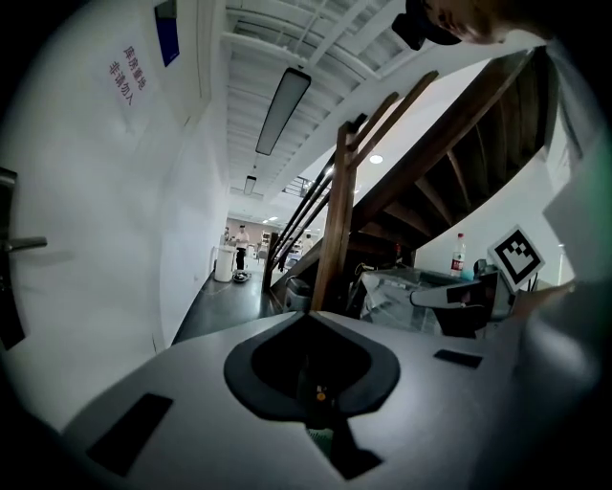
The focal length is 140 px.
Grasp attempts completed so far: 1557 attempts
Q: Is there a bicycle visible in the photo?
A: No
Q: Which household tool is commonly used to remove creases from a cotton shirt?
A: A clothes iron
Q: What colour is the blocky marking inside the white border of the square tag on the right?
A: Black
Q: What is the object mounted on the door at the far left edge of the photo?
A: A door handle
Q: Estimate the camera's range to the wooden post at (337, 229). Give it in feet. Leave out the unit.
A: 3.6
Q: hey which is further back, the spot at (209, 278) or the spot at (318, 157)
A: spot at (209, 278)
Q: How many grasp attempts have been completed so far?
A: A total of 1557 grasp attempts have been completed so far.
